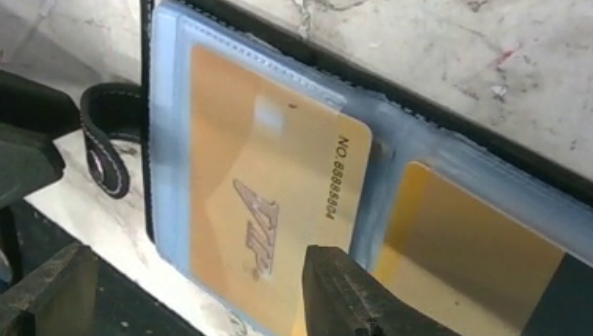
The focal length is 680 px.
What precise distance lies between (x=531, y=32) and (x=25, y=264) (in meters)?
0.303

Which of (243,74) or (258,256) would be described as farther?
(258,256)

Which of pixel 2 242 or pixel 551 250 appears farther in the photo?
pixel 2 242

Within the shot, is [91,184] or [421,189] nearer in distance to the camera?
[421,189]

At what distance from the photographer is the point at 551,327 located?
14.3 cm

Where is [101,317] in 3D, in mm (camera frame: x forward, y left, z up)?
(321, 95, -73)

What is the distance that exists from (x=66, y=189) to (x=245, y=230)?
0.118 meters

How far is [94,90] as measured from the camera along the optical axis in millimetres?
206

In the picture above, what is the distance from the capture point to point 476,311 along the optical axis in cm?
15.4

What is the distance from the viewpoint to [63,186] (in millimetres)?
279

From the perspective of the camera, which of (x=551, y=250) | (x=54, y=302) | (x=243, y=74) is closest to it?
(x=54, y=302)

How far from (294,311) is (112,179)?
0.068 m

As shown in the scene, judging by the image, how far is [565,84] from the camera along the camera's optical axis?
0.126 metres

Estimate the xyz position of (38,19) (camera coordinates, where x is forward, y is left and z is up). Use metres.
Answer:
(0.231, 0.091, 0.052)

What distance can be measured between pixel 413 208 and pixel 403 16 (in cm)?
4.1

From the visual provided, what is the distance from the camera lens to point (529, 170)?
0.136m

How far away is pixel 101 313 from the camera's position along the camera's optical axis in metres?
0.319

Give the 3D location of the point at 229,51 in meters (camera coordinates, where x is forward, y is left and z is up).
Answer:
(0.166, 0.017, 0.028)

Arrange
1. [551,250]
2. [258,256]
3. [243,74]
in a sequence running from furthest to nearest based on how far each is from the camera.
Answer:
1. [258,256]
2. [243,74]
3. [551,250]

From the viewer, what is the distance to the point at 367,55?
151 mm

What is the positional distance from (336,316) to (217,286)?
10.9 cm

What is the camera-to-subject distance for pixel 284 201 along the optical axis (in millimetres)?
178

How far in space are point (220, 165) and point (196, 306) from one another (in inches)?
3.33
